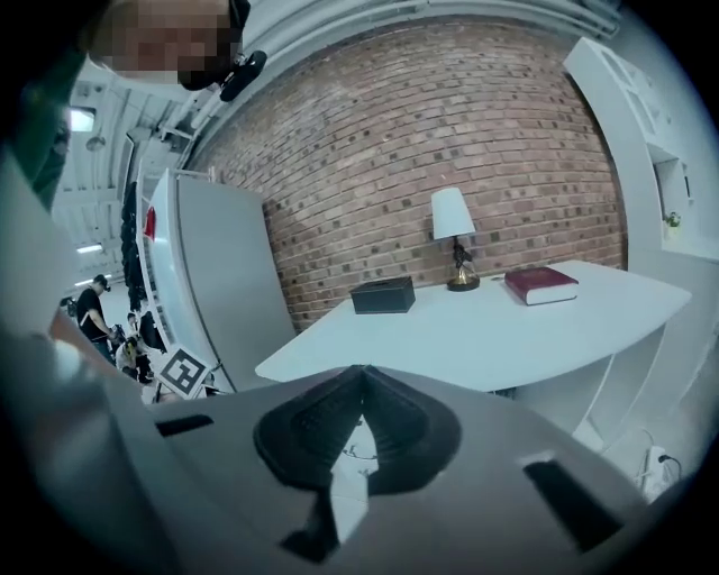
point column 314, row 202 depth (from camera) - 842 mm
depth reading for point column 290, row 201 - 884 mm
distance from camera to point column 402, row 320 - 485 mm
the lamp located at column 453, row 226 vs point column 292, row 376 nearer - point column 292, row 376
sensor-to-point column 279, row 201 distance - 908 mm
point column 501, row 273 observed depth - 640 mm
